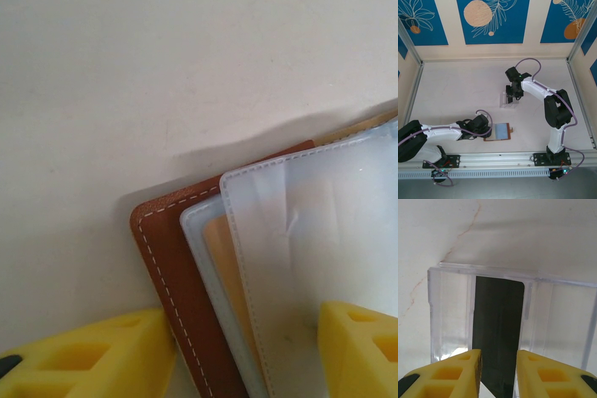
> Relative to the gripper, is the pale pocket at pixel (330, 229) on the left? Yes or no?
no
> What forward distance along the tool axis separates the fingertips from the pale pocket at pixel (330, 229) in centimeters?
1.2 centimetres
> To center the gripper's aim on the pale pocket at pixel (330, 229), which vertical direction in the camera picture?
up
